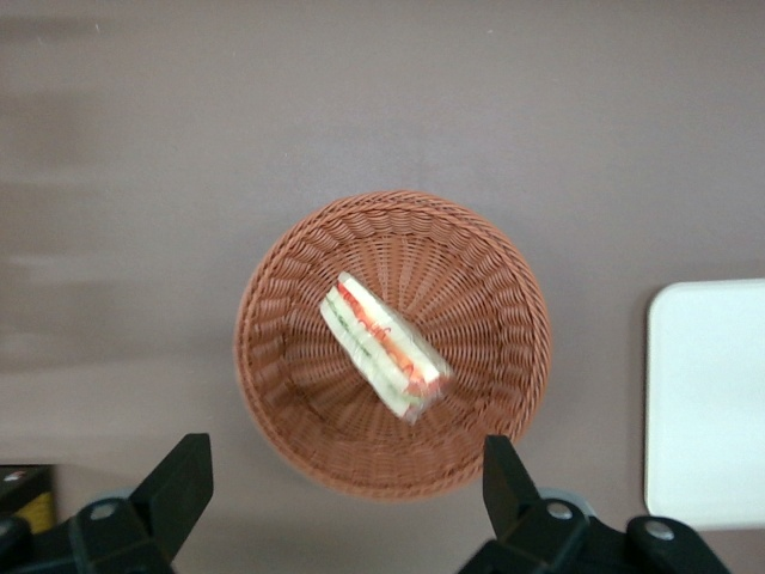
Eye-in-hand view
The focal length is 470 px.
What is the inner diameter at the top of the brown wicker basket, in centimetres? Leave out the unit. 27.3
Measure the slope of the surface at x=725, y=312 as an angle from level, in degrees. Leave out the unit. 0
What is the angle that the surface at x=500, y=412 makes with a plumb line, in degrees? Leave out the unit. 28
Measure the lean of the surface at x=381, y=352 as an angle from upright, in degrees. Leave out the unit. 45
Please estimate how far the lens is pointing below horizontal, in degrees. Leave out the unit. 85
